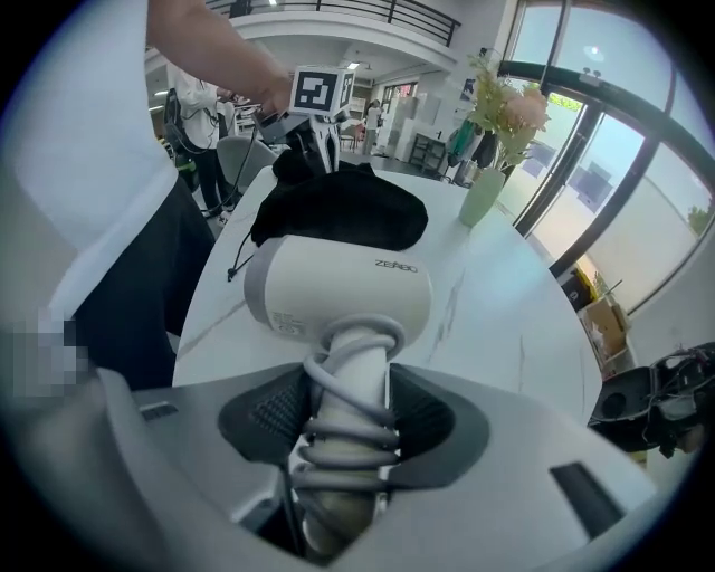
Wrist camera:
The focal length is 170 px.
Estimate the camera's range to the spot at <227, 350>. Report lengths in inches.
4.6 in
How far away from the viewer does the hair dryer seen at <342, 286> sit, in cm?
10.6 cm
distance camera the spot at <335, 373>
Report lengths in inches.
3.8 in
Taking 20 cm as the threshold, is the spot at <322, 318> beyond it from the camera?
No
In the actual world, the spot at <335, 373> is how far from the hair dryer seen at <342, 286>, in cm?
5.5 cm
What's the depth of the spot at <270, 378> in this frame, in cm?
7.6 cm
